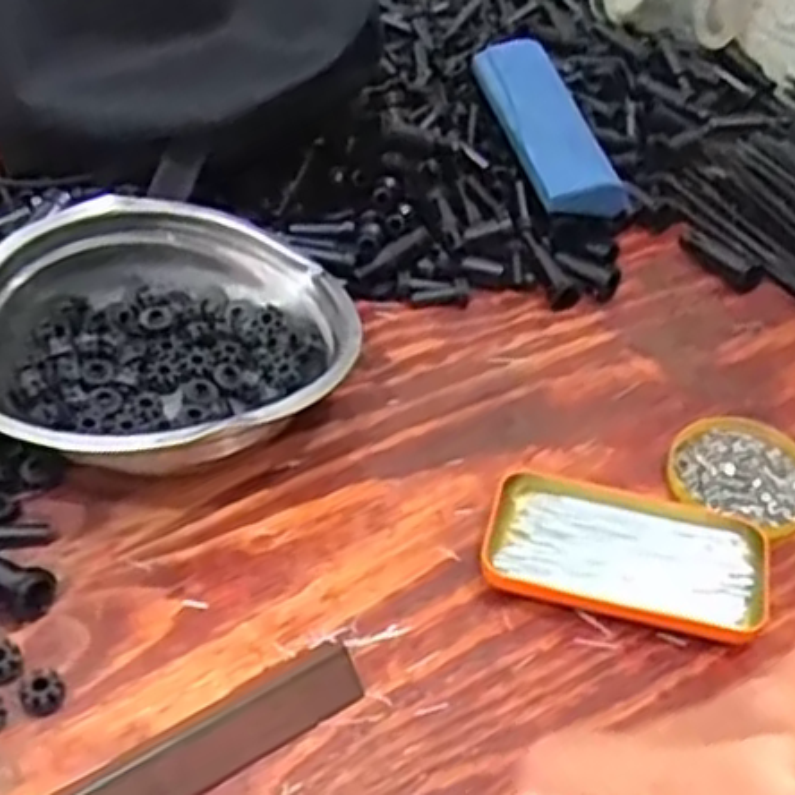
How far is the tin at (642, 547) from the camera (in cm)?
56.3
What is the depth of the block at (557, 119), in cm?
77.8
